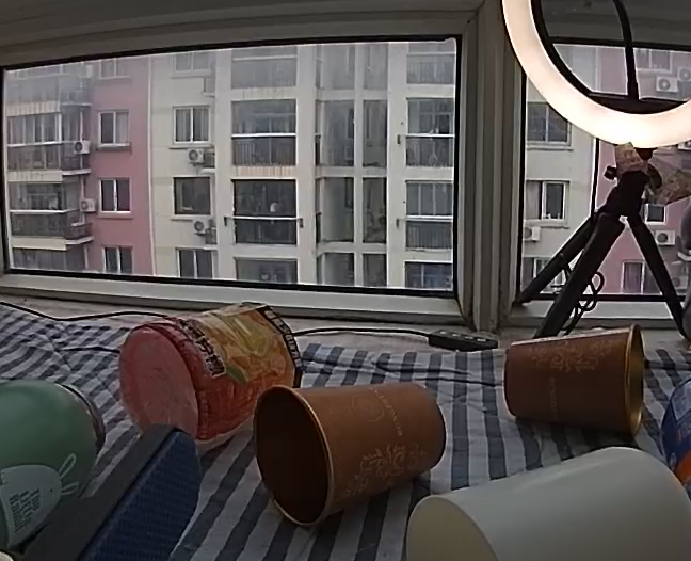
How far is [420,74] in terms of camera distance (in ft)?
2.266

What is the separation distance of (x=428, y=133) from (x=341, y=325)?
0.228 metres

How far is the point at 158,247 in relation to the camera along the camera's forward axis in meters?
0.816

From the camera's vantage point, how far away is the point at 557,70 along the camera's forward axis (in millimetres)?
553

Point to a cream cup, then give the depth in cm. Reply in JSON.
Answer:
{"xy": [553, 559], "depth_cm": 19.1}

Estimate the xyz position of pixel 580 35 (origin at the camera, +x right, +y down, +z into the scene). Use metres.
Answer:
(0.218, -0.233, 0.566)

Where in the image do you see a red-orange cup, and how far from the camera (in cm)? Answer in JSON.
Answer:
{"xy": [207, 372], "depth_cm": 36.6}

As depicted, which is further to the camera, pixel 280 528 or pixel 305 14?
pixel 305 14

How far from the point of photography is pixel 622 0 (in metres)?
0.544

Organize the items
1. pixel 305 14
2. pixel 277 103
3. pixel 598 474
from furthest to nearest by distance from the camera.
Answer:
pixel 277 103, pixel 305 14, pixel 598 474

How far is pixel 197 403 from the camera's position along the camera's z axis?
0.360 meters

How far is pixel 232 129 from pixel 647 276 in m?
0.498

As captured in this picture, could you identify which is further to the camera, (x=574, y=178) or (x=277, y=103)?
(x=277, y=103)

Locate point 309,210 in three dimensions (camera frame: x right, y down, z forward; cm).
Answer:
(-4.2, -8.0, 75.9)

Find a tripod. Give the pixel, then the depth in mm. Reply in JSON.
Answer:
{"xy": [626, 192], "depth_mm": 543}

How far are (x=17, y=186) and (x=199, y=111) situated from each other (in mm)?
313

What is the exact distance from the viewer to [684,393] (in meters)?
0.315

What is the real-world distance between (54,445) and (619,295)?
0.565 metres

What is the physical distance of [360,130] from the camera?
0.722 m

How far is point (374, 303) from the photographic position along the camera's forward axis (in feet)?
2.373
